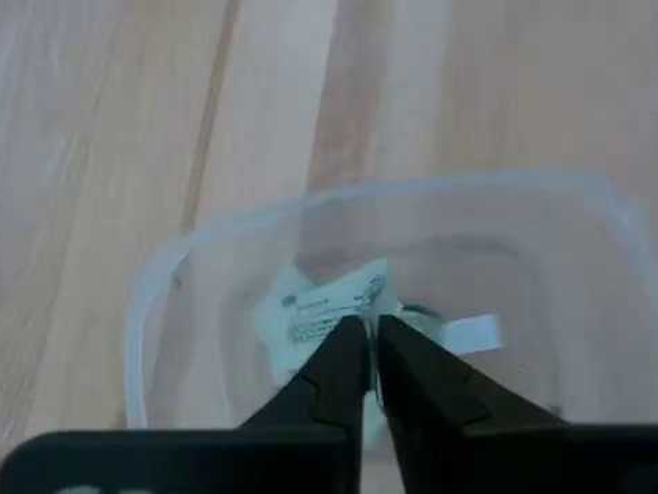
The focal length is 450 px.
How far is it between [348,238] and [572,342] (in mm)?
91

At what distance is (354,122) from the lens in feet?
0.59

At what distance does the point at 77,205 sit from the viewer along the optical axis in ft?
0.61

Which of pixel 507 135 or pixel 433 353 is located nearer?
pixel 433 353

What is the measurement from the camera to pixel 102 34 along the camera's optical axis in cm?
19.6

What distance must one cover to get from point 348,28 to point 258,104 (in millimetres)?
50

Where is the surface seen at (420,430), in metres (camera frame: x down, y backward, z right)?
(0.030, -0.072, 0.015)

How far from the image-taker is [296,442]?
0.03 meters

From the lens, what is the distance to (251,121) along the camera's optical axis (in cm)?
18.5

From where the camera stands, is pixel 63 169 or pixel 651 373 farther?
pixel 63 169

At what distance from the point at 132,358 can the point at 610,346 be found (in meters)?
0.18

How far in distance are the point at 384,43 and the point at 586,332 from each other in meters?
0.14

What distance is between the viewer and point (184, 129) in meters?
0.19

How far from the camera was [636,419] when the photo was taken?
0.16 meters

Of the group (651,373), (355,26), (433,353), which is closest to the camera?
(433,353)

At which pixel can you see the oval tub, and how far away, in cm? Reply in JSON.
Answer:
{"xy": [163, 287], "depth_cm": 17.9}

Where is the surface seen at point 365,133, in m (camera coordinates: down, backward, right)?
(-0.046, -0.180, 0.015)

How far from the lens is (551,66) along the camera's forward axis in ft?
0.58
